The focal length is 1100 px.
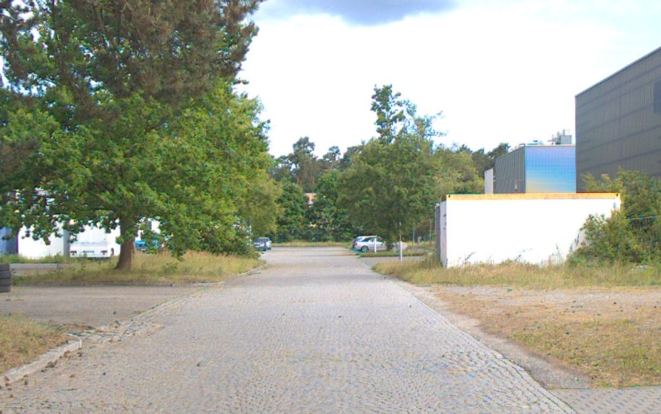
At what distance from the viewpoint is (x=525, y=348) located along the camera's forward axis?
1454 cm

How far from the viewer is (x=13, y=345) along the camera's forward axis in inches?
563

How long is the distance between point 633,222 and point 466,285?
10.7m

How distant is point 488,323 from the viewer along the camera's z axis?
1893 centimetres

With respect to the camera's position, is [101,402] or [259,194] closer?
[101,402]

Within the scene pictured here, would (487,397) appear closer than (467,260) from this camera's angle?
Yes

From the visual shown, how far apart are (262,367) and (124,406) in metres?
3.05

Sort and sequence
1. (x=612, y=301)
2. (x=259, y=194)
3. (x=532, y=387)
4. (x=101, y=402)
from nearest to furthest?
(x=101, y=402), (x=532, y=387), (x=612, y=301), (x=259, y=194)

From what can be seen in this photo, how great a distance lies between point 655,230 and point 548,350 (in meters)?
24.3

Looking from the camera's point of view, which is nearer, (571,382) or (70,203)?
(571,382)

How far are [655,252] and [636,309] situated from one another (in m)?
15.9

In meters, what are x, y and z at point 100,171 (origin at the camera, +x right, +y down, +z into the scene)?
(-8.72, -1.28, 42.04)

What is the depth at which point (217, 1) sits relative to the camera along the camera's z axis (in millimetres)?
17688

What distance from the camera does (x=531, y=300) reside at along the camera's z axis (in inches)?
984

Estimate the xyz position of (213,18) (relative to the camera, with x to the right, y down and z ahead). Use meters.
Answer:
(-1.85, -2.84, 17.62)

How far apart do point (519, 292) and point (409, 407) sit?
18.4 metres

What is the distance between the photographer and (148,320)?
2137 centimetres

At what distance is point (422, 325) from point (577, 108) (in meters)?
58.7

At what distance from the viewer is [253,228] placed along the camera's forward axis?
6570 cm

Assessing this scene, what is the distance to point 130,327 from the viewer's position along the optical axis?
18980mm

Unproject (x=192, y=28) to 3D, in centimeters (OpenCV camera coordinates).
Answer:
(-235, -289, 1893)

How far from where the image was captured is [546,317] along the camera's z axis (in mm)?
20065

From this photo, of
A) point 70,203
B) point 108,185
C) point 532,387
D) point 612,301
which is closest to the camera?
point 532,387
